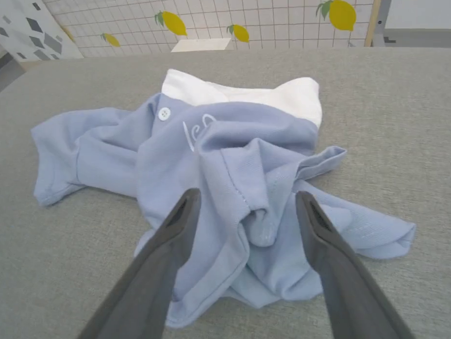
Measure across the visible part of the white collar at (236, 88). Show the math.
Physical size ≈ 17.3 cm
Opposite edges: (166, 76), (320, 103)
Apparent size = √((320 - 166)² + (103 - 76)²) = 156 px
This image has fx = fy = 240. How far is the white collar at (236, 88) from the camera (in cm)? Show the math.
Distance = focal length · physical size / apparent size = 240 · 17.3 / 156 = 26.6 cm
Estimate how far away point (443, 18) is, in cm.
78.6
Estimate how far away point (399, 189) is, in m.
0.201
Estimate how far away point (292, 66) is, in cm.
33.7
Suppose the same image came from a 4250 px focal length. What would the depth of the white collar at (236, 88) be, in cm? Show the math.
Distance = focal length · physical size / apparent size = 4250 · 17.3 / 156 = 471.3 cm
